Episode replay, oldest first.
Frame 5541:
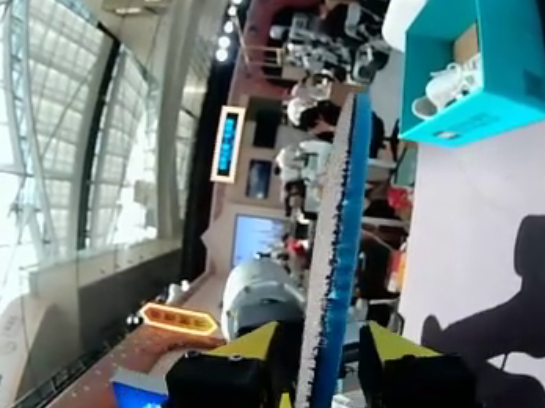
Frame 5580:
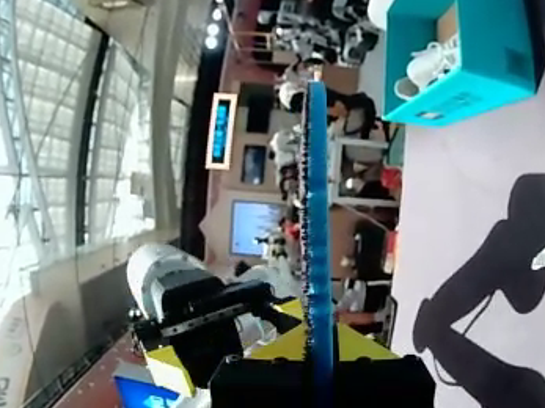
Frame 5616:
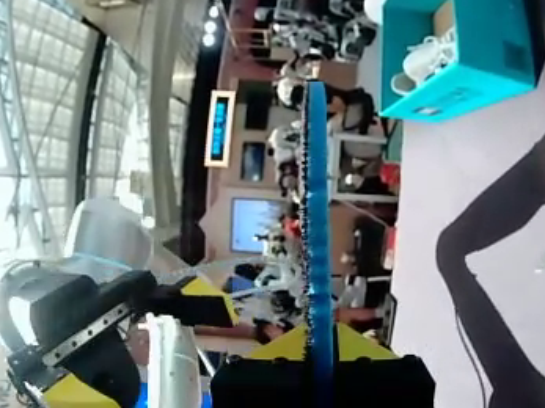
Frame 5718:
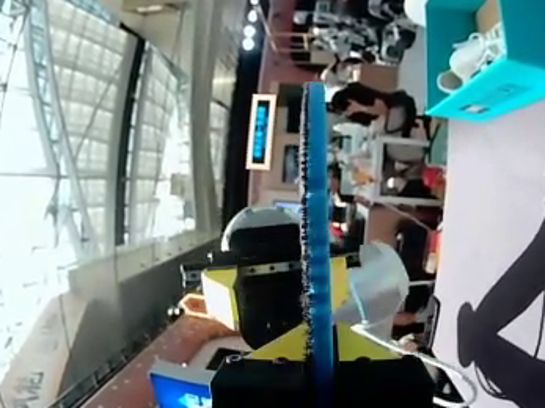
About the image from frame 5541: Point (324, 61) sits 4.81 m from the camera.
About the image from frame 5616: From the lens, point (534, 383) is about 0.29 m away.
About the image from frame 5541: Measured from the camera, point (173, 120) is 6.26 m away.
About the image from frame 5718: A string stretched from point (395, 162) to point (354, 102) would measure 0.66 m.
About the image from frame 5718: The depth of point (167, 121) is 6.09 m.
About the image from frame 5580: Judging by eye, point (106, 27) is 5.31 m from the camera.
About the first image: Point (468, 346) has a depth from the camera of 0.52 m.
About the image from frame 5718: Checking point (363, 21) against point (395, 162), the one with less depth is point (395, 162).
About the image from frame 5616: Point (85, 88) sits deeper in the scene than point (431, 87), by 4.68 m.
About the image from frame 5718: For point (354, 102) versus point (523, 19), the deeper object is point (354, 102).
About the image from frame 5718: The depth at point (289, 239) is 0.27 m.
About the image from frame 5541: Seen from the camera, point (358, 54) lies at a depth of 4.25 m.
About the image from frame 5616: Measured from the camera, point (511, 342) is 0.37 m away.
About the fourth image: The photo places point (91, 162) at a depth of 4.85 m.
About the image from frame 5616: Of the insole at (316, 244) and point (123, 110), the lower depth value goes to the insole at (316, 244).
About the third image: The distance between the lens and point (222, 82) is 6.85 m.
